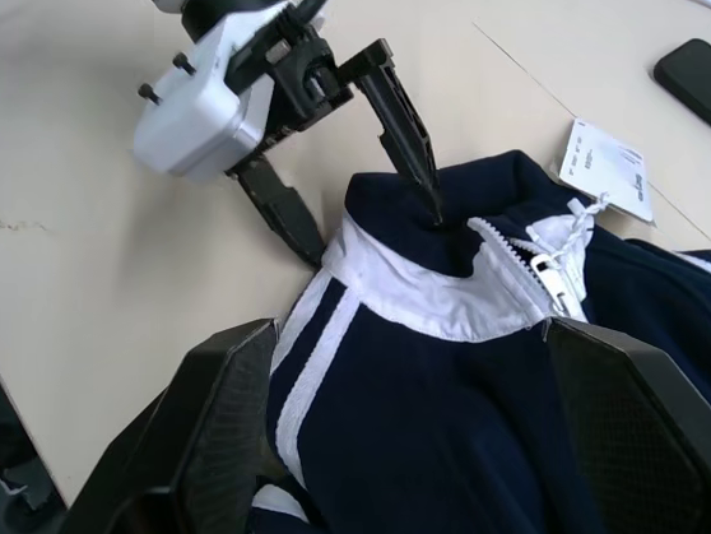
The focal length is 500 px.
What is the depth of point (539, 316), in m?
0.22
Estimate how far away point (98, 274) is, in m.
0.25
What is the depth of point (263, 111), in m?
0.18
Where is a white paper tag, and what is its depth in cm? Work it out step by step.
Location: (600, 165)
Opposite edges: (565, 147), (647, 188)
Size in the image = sqrt((647 - 565)**2 + (188 - 147)**2) = 92 px
Real size ~ 5.9 cm
Depth = focal length * real size / size in the image = 500 * 5.9 / 92 = 32.1 cm
